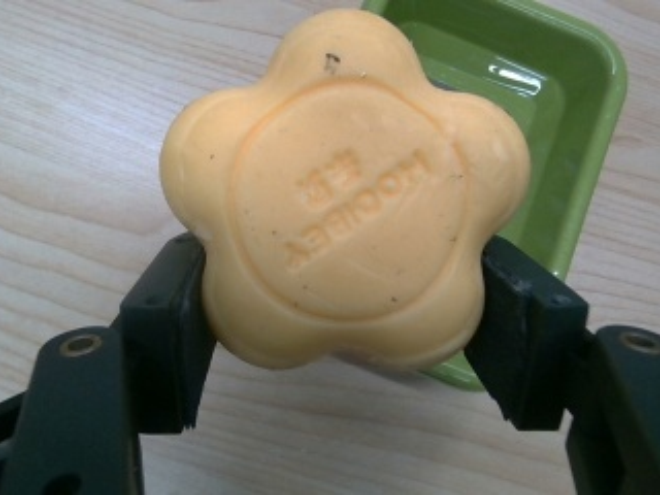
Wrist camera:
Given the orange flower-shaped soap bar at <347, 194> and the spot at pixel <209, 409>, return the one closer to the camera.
the orange flower-shaped soap bar at <347, 194>
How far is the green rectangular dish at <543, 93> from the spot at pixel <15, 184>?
20.8 cm
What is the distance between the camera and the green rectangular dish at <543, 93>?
17.9 cm
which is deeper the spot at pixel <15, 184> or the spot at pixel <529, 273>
the spot at pixel <15, 184>
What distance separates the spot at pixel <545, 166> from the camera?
17.2 cm
